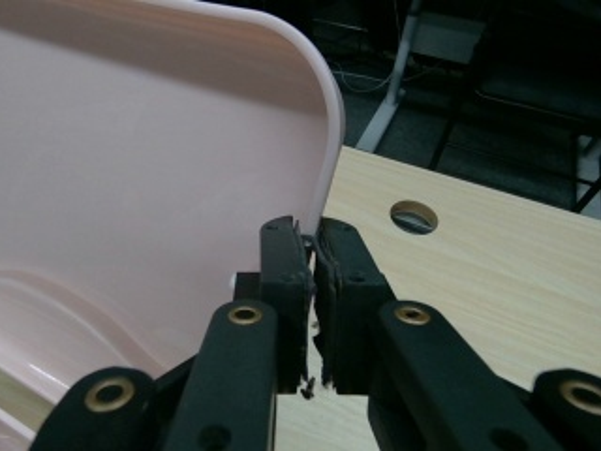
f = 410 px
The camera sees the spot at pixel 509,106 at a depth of 1097mm.
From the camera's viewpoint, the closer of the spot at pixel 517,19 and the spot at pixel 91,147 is the spot at pixel 91,147.
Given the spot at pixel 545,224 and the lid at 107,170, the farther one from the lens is the spot at pixel 545,224.
